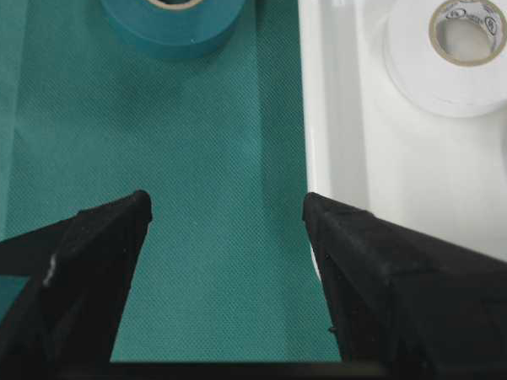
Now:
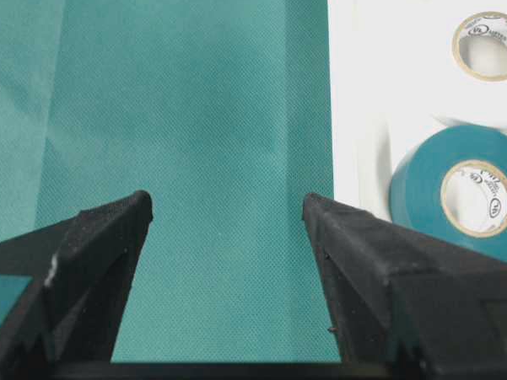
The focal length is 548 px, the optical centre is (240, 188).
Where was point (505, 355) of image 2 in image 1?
on the gripper
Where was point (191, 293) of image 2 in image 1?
[167, 283]
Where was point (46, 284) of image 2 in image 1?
on the gripper
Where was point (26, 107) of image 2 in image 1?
out of view
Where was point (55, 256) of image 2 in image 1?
on the gripper
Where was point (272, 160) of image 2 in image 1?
[247, 147]
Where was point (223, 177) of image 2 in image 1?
[198, 165]
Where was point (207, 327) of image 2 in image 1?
[185, 316]
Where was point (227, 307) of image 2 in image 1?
[204, 296]
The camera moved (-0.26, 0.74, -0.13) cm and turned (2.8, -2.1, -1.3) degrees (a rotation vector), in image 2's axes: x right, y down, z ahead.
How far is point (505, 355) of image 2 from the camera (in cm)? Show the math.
Same point in image 1: it moves with the camera, so can't triangulate
Estimated depth ≈ 7.9 cm
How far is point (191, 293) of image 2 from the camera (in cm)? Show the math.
Same point in image 1: (167, 283)
Lens distortion: small
Corrected for the turn = (167, 283) rotated by (-2.8, 2.1, 1.3) degrees = (184, 309)
Parallax in y = 309 - 293 = 16 px
Pixels from centre = 309 - 188 = 121 px
Depth = (focal length * move down - pixels from centre * move ahead) / parallax = (548 * 0.74 - 121 * (-0.13)) / 16 = (405.52 - (-15.73)) / 16 = 421.25 / 16 = 26.3 cm
